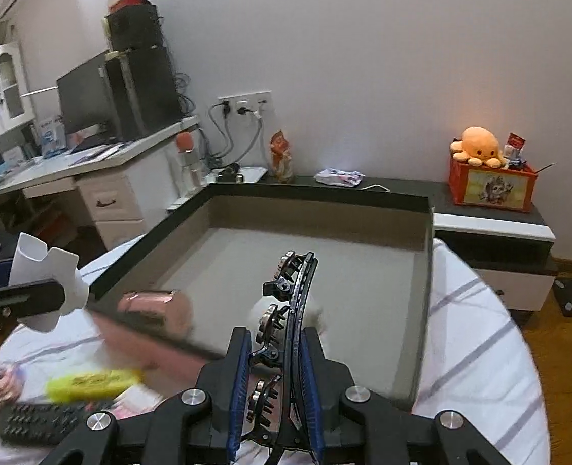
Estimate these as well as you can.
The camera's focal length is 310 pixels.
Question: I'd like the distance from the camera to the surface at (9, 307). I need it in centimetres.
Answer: ~11.1 centimetres.

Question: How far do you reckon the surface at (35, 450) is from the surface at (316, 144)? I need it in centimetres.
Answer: ~130.9 centimetres.

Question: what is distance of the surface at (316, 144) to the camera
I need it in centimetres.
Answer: ~128.6 centimetres.

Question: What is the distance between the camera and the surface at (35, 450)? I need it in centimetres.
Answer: ~14.6 centimetres.

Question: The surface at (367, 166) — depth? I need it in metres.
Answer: ~1.269 metres.

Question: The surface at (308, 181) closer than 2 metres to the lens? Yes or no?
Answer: Yes.

